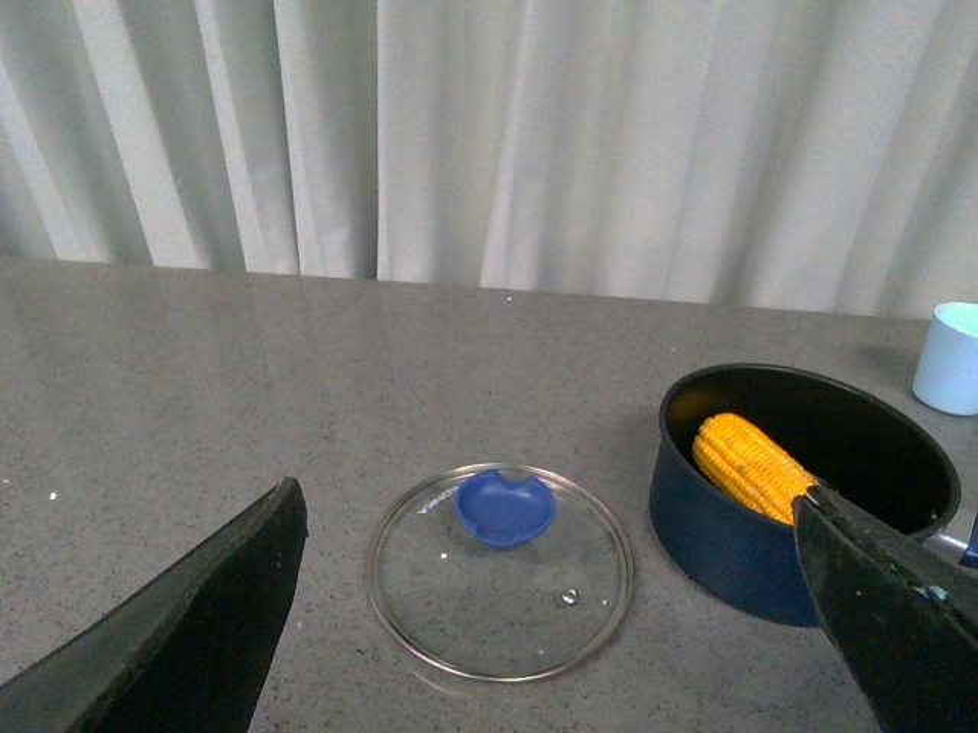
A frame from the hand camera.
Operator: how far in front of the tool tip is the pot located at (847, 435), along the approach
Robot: 10.7 inches
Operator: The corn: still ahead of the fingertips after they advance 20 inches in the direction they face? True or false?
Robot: False
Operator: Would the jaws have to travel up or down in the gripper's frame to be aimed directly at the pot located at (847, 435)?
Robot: Down
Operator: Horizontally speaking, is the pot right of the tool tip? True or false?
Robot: True
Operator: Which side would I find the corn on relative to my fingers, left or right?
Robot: Right
